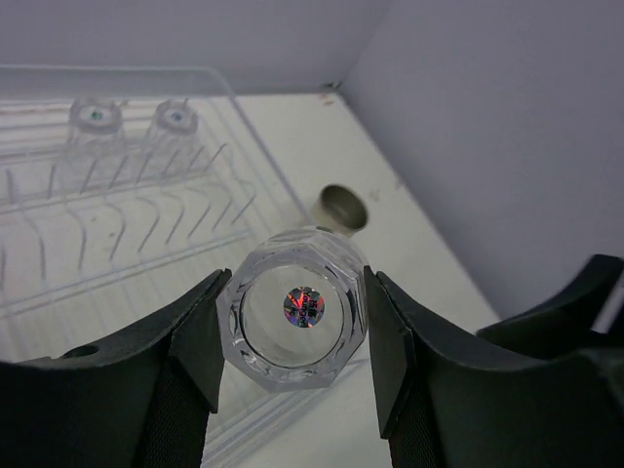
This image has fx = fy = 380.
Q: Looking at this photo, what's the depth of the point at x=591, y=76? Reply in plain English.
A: From where the picture was taken, the point at x=591, y=76 is about 54.6 cm away.
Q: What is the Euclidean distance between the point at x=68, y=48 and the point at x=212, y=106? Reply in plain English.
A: The segment joining the point at x=68, y=48 and the point at x=212, y=106 has a length of 20.4 cm.
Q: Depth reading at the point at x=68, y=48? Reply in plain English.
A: Measured from the camera, the point at x=68, y=48 is 47.1 cm away.
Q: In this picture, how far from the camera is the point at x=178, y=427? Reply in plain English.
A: Along the camera's viewing axis, the point at x=178, y=427 is 9.1 cm out.
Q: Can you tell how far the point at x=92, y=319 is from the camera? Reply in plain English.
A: In camera coordinates, the point at x=92, y=319 has a depth of 37.4 cm.
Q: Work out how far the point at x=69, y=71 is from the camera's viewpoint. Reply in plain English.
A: From the lens, the point at x=69, y=71 is about 39.1 cm away.
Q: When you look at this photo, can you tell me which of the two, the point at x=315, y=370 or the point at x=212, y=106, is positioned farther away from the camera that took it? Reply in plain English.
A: Of the point at x=315, y=370 and the point at x=212, y=106, the more remote from the camera is the point at x=212, y=106.
